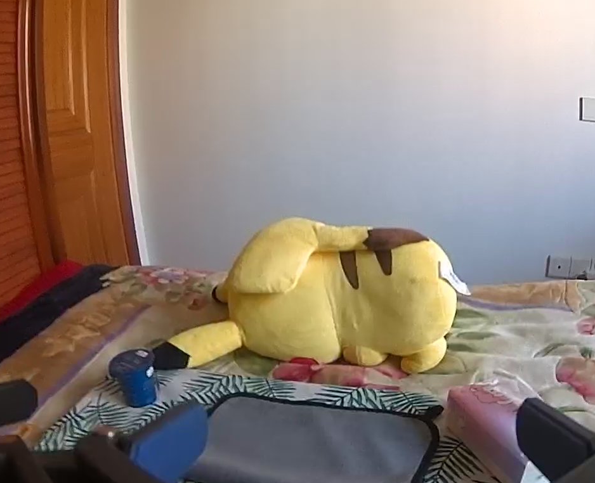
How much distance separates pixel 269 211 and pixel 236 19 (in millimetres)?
788

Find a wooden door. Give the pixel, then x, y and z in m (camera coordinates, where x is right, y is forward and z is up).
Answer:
(75, 118), at (-0.891, 1.683, 0.503)

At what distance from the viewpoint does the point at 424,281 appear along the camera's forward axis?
0.686 m

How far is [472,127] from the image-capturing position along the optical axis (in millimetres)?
1528

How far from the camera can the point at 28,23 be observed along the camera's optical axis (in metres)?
0.860

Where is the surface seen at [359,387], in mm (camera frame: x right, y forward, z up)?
(86, 633, -204)

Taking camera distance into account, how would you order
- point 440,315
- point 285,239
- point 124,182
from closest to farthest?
point 440,315, point 285,239, point 124,182

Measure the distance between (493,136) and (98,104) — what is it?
1.557m

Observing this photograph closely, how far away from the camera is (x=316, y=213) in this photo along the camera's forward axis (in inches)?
71.43

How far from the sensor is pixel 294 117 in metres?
1.739

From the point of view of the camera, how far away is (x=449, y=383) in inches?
25.94

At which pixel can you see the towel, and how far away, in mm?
(317,454), 490 mm

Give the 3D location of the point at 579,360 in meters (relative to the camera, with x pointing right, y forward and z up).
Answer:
(0.452, 0.642, -0.187)

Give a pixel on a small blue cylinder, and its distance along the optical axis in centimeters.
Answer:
(132,378), 60.6 centimeters

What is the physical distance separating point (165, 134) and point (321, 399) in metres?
1.601

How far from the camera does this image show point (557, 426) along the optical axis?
0.299 ft

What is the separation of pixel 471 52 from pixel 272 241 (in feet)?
3.797

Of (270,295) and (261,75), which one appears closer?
(270,295)

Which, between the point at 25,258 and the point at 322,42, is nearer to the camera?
the point at 25,258

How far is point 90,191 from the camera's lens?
70.76 inches
